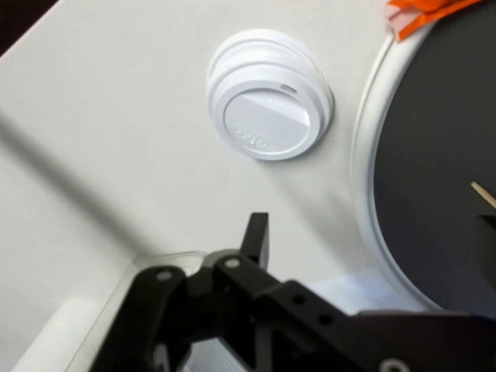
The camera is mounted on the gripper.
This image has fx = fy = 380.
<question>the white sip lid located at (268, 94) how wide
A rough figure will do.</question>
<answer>The white sip lid located at (268, 94): about 8cm.</answer>
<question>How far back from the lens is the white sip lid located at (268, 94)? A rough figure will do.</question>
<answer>25cm from the camera.</answer>
